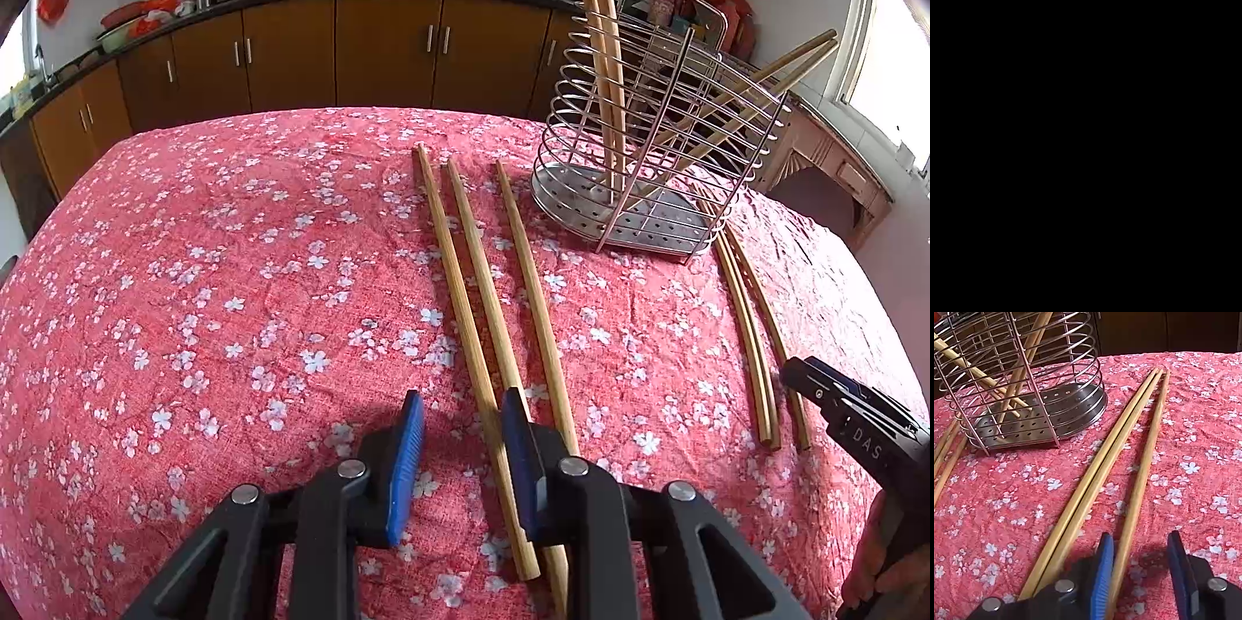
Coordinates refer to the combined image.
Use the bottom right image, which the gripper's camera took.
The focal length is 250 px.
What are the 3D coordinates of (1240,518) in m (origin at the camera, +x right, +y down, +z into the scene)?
(0.087, 0.030, 0.119)

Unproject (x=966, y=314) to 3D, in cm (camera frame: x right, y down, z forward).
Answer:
(-89.3, -102.1, 129.8)

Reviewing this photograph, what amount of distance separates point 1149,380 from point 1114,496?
14.9 cm

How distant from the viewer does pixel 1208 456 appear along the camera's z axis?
160 millimetres

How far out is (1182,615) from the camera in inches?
2.60

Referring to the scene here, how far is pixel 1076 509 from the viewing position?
0.152 metres

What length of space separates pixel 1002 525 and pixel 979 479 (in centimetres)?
6.2

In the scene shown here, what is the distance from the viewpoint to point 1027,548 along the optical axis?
0.143 metres

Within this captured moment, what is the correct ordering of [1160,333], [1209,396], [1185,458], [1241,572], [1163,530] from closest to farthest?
[1241,572]
[1163,530]
[1185,458]
[1209,396]
[1160,333]

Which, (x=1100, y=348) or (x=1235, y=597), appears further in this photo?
(x=1100, y=348)

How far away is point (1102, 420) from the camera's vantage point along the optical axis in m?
0.216

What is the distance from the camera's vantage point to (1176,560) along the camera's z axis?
0.293 ft

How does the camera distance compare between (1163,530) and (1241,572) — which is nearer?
(1241,572)

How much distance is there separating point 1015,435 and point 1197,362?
0.744ft

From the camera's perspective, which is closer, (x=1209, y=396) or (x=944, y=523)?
(x=944, y=523)

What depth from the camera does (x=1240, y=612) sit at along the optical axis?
0.052m

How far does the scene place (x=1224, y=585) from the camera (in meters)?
0.065

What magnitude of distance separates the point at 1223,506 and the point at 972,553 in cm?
16.7

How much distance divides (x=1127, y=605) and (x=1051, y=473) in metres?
0.109

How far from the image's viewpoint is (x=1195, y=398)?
210 millimetres

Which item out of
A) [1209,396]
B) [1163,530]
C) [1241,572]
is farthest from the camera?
[1209,396]

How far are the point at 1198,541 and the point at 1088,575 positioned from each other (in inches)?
2.70

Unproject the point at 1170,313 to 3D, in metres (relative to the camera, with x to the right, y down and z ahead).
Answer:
(0.388, -0.816, 1.067)
